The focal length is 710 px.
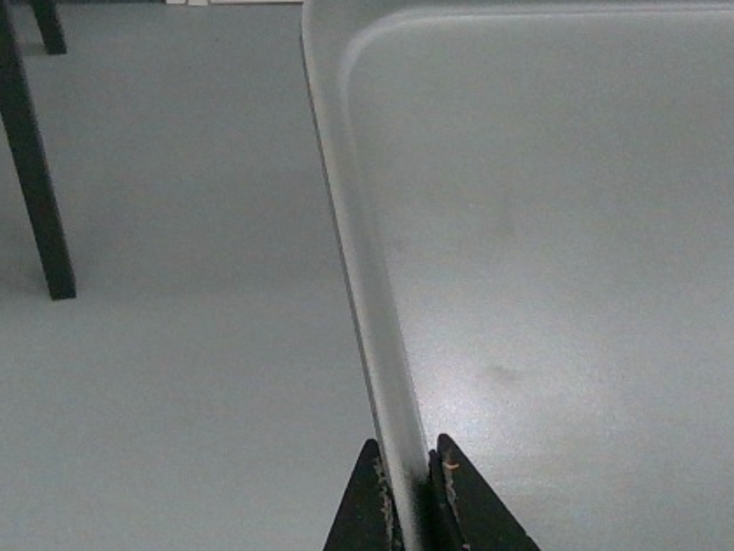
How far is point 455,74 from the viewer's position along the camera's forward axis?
5.73 inches

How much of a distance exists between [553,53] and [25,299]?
104.5 centimetres

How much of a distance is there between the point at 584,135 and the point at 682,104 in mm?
27

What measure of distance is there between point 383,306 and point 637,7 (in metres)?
0.10

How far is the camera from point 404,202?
12.7 cm

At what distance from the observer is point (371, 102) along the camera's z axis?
13.8 cm

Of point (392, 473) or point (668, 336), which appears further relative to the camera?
point (668, 336)

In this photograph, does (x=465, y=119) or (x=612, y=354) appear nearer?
(x=612, y=354)

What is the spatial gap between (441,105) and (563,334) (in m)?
0.05

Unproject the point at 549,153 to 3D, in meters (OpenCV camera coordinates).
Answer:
(0.035, -0.024, 0.139)

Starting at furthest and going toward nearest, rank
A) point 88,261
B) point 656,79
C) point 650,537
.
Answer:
1. point 88,261
2. point 656,79
3. point 650,537

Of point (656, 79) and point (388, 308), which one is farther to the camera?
point (656, 79)

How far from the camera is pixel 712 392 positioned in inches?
4.52

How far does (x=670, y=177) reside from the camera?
5.53 inches

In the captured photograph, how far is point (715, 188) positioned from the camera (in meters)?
0.14

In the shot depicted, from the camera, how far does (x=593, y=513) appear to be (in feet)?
0.33

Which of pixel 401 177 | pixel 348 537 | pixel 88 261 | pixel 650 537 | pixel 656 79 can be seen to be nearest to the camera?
pixel 348 537

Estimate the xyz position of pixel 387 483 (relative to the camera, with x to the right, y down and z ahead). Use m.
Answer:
(0.002, 0.025, 0.083)

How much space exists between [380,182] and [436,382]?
0.04 meters

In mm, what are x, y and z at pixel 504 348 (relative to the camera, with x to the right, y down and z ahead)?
(22, 12, 114)

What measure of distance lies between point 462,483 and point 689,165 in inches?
3.66

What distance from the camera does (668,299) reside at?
4.89 inches

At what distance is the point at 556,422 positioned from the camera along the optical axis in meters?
0.11
